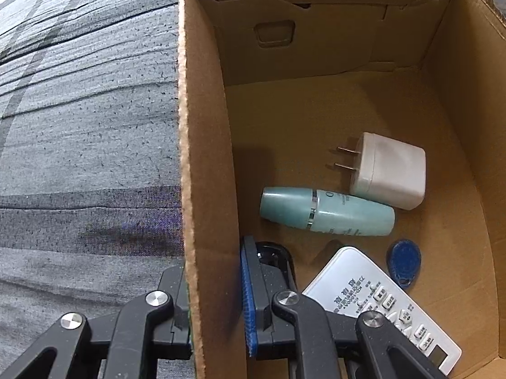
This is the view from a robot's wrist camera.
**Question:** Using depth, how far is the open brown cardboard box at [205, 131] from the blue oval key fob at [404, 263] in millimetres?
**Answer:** Roughly 156 millimeters.

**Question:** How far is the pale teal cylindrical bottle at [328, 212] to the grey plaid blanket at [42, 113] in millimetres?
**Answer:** Roughly 301 millimeters.

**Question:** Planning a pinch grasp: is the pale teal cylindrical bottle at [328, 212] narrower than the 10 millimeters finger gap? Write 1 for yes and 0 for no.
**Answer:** 0

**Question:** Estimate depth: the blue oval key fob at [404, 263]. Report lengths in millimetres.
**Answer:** Roughly 150 millimeters.

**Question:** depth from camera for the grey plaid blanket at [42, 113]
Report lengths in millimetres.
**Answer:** Roughly 267 millimeters.

